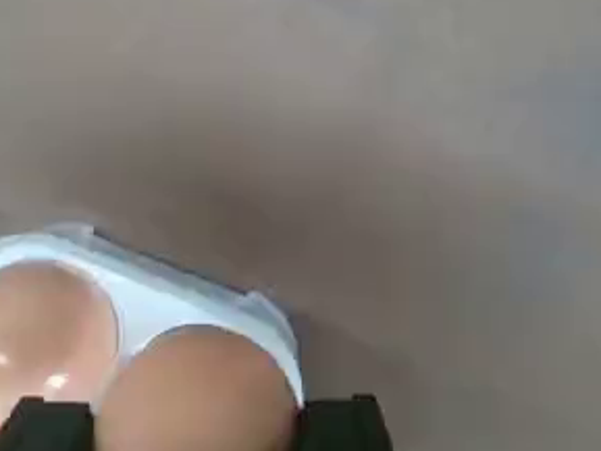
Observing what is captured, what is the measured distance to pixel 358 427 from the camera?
131 mm

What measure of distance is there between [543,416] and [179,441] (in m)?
0.160

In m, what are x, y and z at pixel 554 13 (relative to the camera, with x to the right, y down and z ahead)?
(0.074, -0.062, 0.236)

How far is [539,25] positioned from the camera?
236 millimetres

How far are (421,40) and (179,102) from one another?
74 mm

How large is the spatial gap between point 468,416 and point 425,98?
0.328 ft

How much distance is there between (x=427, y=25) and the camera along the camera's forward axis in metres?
0.237

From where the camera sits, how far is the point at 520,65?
0.782 feet

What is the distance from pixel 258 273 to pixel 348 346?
1.41 inches

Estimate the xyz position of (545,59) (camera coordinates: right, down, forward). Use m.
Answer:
(0.072, -0.049, 0.238)

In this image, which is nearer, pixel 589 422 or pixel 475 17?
pixel 475 17

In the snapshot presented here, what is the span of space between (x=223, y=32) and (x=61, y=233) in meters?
0.078

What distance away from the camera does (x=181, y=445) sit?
0.130 metres

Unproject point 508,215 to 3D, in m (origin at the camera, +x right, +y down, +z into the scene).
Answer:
(0.062, -0.003, 0.246)

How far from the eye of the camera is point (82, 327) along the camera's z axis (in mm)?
209

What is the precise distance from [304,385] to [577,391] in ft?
0.275

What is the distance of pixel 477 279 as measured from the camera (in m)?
0.250

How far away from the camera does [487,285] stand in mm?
250

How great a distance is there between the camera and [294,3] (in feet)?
0.774
